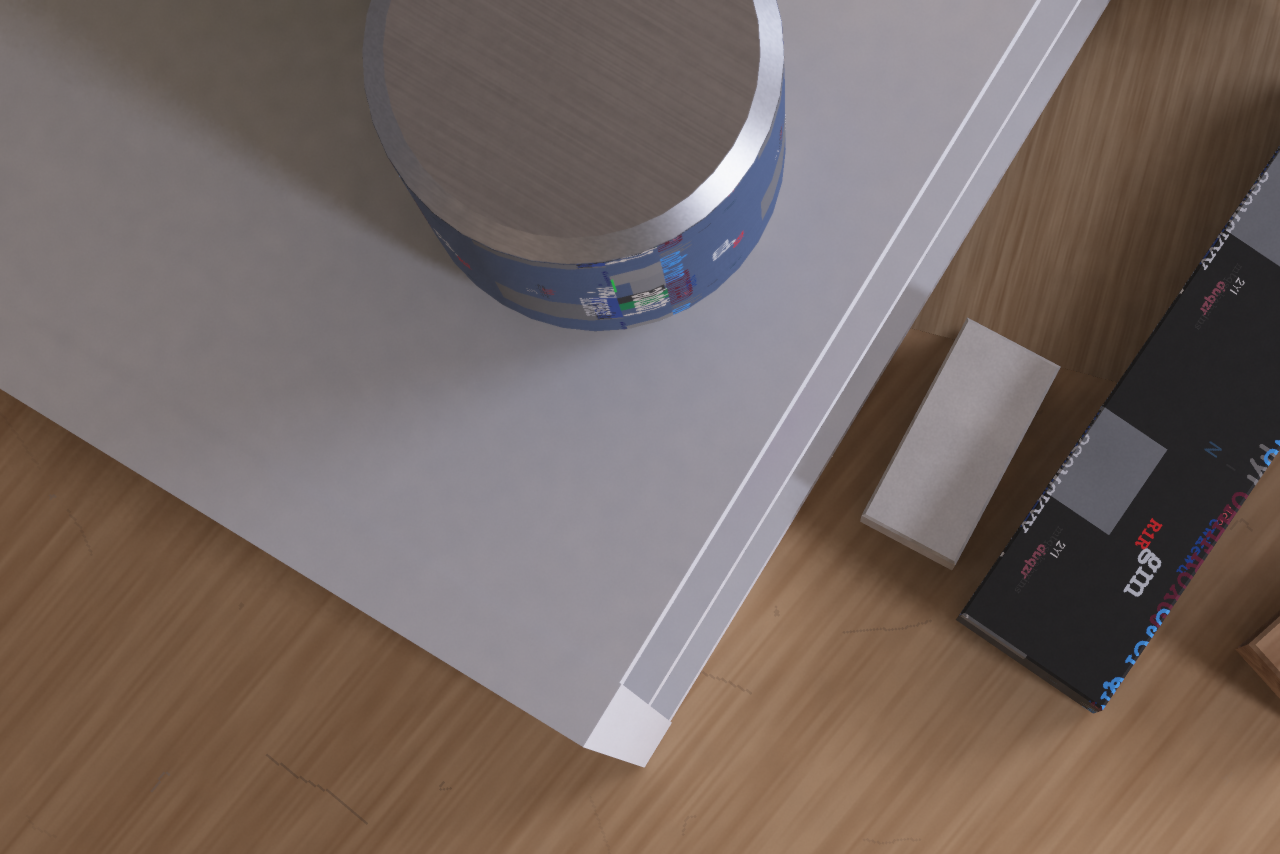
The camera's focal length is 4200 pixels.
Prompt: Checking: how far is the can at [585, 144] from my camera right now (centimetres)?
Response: Depth: 73.0 cm.

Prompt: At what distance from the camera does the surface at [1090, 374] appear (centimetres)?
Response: Close to 117.2 cm.

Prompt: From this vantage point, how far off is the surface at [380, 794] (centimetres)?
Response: Roughly 116.9 cm.

